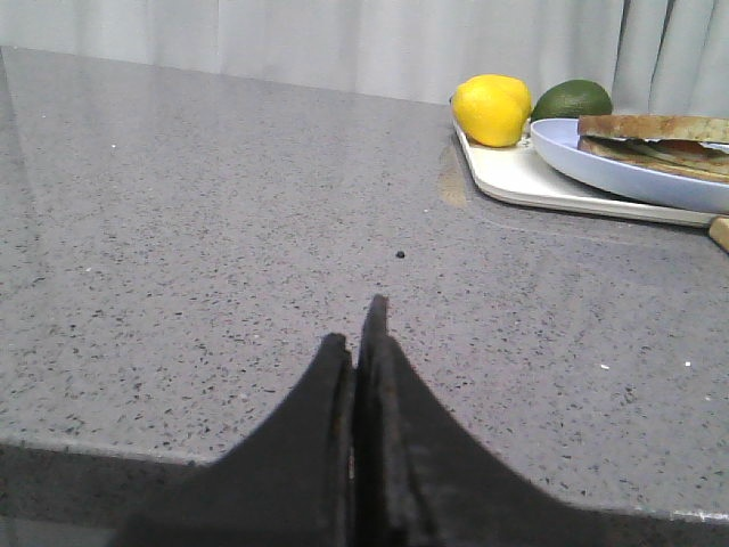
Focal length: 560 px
### Can you see whether point (670,37) or the tray at (513,176) is farther from the camera?
I'd go with point (670,37).

### Give me the direct distance from point (679,279) to the tray at (513,176). Answer in cm.
I'd say 18.3 centimetres.

### Looking at this photo, what's the depth of point (449,229) in cm?
37.9 centimetres from the camera.

### How far is point (328,215) from point (499,201) in cm?
roughly 14.6 centimetres

### When you look at this photo, can you tell me which of the two, point (328,215) or point (499,201), is positioned farther away from the camera that took it?
Point (499,201), I'd say.

